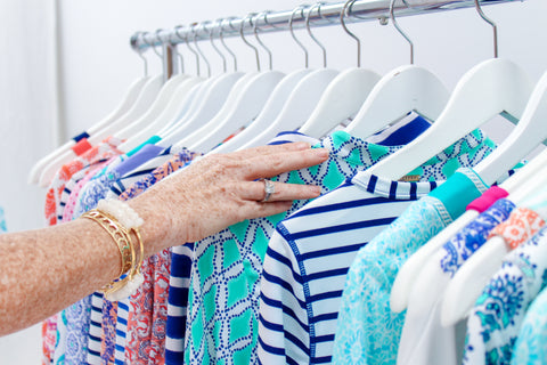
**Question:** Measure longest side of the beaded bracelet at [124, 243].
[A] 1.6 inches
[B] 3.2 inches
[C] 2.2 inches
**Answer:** [B]

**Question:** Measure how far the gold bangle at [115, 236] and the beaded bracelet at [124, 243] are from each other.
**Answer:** 0.4 inches.

